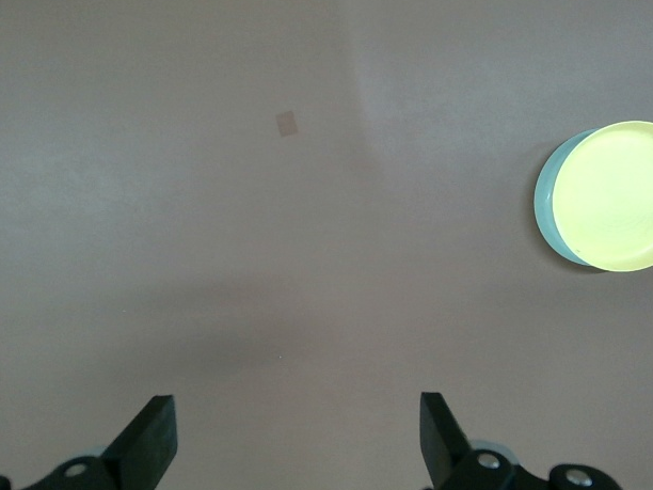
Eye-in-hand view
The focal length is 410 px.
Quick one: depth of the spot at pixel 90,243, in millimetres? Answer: About 564 millimetres.
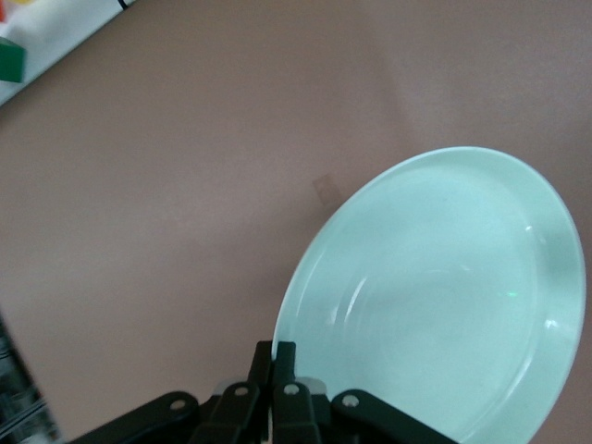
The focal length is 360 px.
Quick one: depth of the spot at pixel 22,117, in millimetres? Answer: About 518 millimetres.
